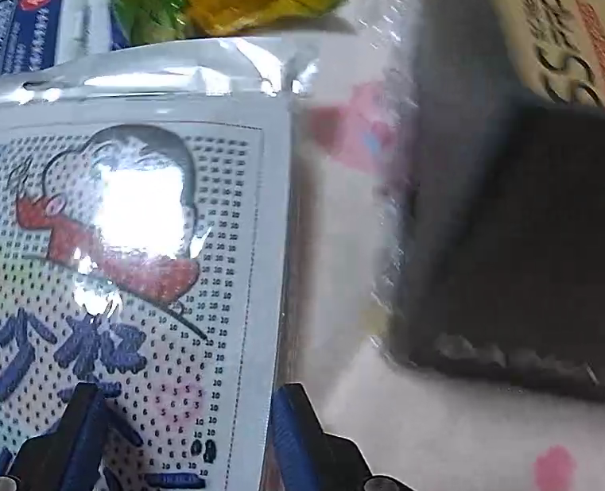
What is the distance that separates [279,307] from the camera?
13.0cm

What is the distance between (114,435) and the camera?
11.5 cm

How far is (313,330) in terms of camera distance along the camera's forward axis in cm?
15.4

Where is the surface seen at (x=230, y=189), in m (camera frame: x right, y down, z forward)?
(-0.020, -0.016, 0.140)

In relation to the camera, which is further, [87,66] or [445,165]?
[87,66]

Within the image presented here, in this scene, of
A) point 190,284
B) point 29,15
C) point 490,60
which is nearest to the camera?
point 490,60

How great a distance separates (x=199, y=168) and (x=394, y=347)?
0.082 m

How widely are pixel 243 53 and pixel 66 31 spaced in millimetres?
89

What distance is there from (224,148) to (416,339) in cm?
8.0

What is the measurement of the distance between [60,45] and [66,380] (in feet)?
0.474

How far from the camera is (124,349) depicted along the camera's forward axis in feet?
0.403

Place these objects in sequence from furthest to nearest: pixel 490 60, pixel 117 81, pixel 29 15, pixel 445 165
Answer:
pixel 29 15, pixel 117 81, pixel 445 165, pixel 490 60

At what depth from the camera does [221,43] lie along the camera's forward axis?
16.7 centimetres

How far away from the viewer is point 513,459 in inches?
5.37

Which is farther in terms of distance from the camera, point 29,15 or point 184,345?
point 29,15

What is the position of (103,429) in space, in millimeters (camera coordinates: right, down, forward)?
(-42, 41, 95)

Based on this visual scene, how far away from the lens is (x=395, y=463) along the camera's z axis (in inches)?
5.34

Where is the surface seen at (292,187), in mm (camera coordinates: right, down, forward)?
(-3, -17, 143)

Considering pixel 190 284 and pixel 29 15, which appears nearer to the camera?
pixel 190 284

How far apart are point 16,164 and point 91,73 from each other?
0.044m

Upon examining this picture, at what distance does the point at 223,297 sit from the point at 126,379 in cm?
3.4

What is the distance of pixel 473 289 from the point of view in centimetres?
10.8

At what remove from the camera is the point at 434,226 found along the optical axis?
109mm
